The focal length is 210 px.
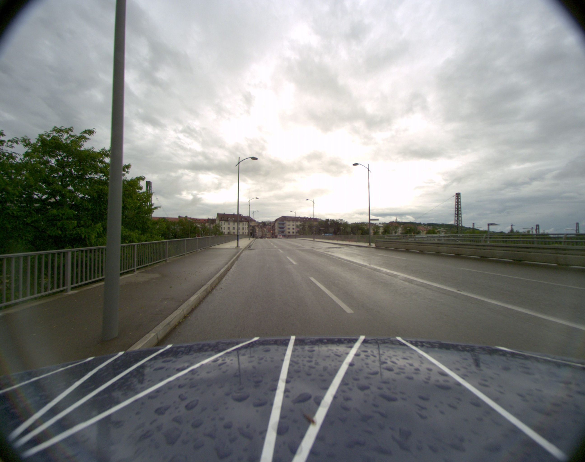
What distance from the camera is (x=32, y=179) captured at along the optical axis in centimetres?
565

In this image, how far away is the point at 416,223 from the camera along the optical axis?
3125 inches

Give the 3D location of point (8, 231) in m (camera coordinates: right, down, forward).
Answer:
(-6.82, -0.04, 4.92)

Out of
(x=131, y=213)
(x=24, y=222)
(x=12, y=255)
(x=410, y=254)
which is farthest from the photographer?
(x=410, y=254)

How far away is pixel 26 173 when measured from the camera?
209 inches

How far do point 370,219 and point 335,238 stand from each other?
16.7 m

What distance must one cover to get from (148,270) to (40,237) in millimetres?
10164

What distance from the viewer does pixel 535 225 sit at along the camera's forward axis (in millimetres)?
52037

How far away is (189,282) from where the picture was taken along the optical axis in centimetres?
645

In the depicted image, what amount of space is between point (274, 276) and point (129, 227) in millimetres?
13132

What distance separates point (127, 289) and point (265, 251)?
38.9 feet

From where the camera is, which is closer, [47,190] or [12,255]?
[12,255]

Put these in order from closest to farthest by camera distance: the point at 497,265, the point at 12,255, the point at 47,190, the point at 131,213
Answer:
the point at 12,255
the point at 47,190
the point at 131,213
the point at 497,265

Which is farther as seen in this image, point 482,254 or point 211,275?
point 482,254

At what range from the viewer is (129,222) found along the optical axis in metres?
14.7

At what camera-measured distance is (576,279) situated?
20.8ft

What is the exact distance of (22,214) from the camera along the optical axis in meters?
5.47

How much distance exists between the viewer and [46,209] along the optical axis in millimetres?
5819

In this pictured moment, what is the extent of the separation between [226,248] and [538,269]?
18.3 meters

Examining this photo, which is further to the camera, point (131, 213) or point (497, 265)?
point (497, 265)

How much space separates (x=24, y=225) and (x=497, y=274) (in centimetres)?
1426

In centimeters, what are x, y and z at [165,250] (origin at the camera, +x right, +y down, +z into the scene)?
(-600, 80, 958)

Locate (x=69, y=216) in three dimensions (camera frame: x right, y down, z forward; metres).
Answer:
(-6.18, -0.46, 5.67)
